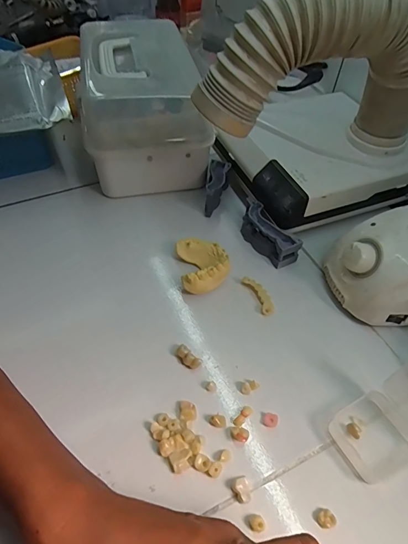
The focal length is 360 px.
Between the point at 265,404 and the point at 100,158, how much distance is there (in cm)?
32.2

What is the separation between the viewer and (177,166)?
457 mm

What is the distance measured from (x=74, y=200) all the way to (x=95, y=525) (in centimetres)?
38.3

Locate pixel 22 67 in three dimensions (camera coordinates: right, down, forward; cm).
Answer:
(-25.4, -28.6, 50.6)

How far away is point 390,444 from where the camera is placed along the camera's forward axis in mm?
296

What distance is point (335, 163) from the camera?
0.432 metres

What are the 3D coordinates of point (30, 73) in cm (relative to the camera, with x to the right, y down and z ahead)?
(-24.2, -27.6, 50.4)

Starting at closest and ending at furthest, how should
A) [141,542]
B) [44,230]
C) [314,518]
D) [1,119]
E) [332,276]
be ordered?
[141,542] < [314,518] < [332,276] < [1,119] < [44,230]

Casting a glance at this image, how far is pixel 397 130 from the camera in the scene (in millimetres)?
410

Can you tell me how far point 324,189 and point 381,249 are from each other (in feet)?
0.322

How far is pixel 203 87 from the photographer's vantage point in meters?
0.310

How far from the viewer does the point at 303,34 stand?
0.277 meters

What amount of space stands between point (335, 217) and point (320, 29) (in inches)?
8.20

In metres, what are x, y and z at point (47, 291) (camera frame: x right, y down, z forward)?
(-0.248, 0.030, 0.574)

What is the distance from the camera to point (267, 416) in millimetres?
305

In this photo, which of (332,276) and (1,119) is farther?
(1,119)

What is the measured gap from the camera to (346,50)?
301mm

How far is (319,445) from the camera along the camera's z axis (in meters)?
0.294

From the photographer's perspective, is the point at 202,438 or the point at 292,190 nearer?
the point at 202,438

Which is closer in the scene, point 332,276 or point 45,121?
point 332,276

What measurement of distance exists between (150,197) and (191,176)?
0.061m

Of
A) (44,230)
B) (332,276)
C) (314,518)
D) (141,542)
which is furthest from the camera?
(44,230)

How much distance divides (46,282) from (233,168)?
1.088 ft
